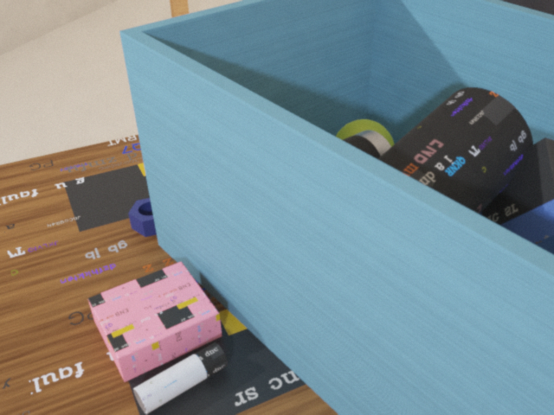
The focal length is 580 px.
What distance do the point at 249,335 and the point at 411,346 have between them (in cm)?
19.8

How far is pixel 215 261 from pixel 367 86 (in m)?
0.303

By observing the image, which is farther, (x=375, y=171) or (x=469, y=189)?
(x=469, y=189)

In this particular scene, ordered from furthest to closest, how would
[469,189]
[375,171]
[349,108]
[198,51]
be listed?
[349,108], [198,51], [469,189], [375,171]

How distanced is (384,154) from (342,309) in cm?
10.7

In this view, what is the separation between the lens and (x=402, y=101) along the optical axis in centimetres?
64.4

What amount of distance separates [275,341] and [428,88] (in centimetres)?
31.8

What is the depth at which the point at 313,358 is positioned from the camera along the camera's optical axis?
425mm

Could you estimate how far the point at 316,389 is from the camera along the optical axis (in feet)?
1.452

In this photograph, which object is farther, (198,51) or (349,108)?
(349,108)

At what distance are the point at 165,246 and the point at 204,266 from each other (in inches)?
2.96

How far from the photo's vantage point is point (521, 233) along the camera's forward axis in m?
0.381

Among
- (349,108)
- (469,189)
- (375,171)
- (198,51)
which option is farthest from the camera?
(349,108)

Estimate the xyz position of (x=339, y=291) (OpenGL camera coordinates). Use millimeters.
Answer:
(39, -53, -361)

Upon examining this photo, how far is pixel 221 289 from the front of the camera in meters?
0.510

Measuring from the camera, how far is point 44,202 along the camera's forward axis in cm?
65.3

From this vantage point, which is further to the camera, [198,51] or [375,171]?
[198,51]

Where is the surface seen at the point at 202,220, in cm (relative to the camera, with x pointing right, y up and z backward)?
(-6.2, -1.0, -48.2)

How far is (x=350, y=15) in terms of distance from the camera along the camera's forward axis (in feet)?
1.967

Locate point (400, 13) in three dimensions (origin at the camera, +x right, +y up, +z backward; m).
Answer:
(0.128, 0.202, -0.597)

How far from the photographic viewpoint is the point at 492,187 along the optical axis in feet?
1.242

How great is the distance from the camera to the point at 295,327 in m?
0.428

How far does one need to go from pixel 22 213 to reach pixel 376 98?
1.357 feet
